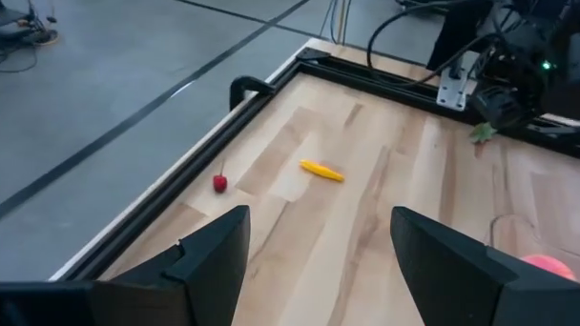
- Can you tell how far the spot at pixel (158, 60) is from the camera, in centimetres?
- around 231.1 centimetres
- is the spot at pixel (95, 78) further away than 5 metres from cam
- no
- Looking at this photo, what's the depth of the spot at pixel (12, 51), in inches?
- around 88.5 inches
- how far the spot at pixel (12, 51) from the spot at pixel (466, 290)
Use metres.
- around 3.105 metres
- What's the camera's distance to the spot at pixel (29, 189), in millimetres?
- around 1410 millimetres
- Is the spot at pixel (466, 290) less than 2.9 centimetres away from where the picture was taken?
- no
